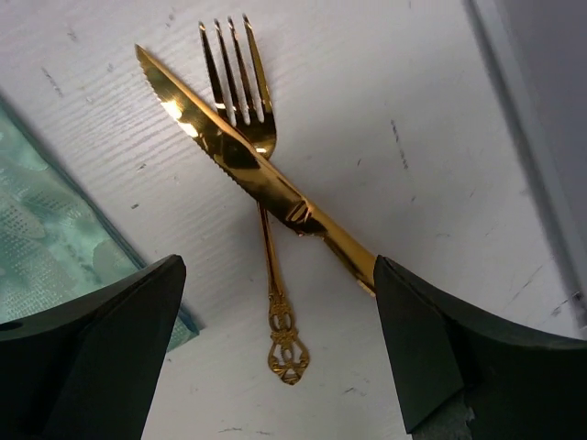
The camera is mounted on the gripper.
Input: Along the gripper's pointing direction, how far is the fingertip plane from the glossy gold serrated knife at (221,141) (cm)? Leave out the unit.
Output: 6.4
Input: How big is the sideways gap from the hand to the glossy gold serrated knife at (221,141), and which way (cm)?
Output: 3.0 to the left
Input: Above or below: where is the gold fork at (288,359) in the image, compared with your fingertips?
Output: below
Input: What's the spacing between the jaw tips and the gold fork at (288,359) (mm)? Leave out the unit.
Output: 100
